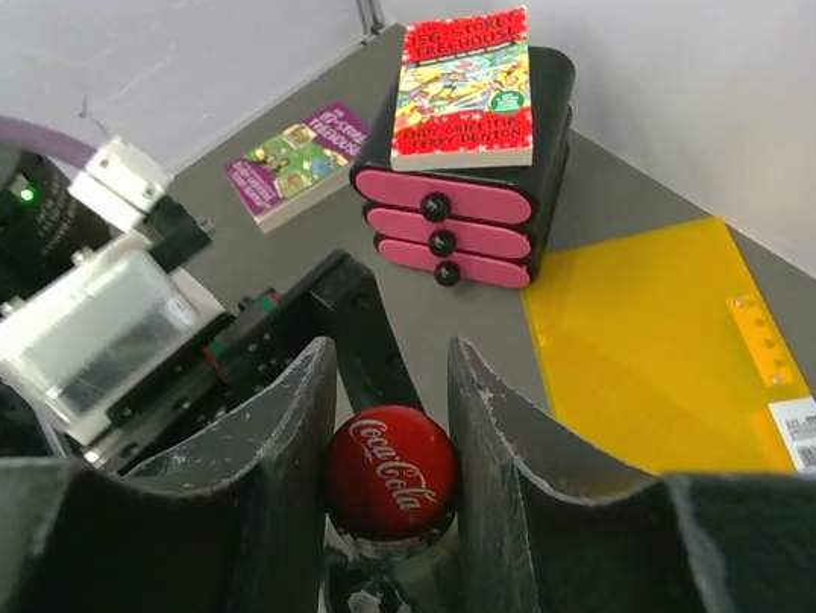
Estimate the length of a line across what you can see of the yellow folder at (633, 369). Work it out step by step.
True span ≈ 24.0 cm
Edges: (548, 389), (781, 336)
Span in the image = √((781 − 548)² + (389 − 336)²) = 239 px
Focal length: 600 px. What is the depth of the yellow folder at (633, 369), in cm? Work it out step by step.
Distance = focal length × true span ÷ span in the image = 600 × 24.0 ÷ 239 = 60.3 cm
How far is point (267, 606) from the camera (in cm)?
6.7
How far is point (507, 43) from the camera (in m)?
0.604
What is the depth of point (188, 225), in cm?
15.5
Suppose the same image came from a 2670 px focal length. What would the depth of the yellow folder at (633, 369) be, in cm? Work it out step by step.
Distance = focal length × true span ÷ span in the image = 2670 × 24.0 ÷ 239 = 268.1 cm
